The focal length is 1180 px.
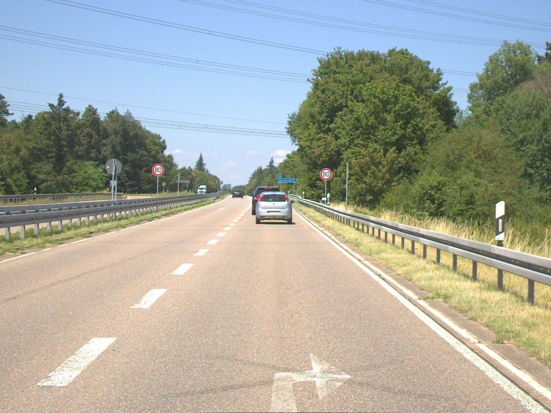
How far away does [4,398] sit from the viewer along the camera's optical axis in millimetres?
8733

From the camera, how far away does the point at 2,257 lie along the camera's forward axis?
25756 millimetres

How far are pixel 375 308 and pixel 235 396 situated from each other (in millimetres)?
7009

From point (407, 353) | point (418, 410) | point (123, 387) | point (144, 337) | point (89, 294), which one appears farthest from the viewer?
point (89, 294)

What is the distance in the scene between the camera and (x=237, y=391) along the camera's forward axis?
355 inches

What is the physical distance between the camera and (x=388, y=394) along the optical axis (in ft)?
29.3

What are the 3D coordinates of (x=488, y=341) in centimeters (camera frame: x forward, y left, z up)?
(1218, -221, -138)

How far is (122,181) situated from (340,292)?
37.5 m

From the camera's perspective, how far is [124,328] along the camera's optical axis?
13192mm

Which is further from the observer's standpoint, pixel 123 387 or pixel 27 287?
pixel 27 287

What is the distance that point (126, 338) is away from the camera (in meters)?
12.2

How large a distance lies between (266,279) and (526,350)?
9071 mm

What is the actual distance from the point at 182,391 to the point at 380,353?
9.00 feet

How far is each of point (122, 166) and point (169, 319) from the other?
41.1 m

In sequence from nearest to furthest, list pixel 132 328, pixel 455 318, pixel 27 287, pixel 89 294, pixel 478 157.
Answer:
pixel 132 328
pixel 455 318
pixel 89 294
pixel 27 287
pixel 478 157

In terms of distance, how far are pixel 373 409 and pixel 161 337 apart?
4.42 meters

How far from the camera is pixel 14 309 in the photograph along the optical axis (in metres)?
15.0

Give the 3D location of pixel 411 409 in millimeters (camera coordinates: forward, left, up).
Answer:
(8298, -952, -1422)

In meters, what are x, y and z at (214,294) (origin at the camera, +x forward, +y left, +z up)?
(17.40, 0.90, -1.28)

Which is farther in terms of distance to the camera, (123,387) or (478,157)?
(478,157)

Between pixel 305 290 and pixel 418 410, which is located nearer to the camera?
pixel 418 410

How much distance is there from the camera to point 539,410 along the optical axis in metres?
8.34

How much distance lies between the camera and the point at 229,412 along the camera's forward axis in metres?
8.11
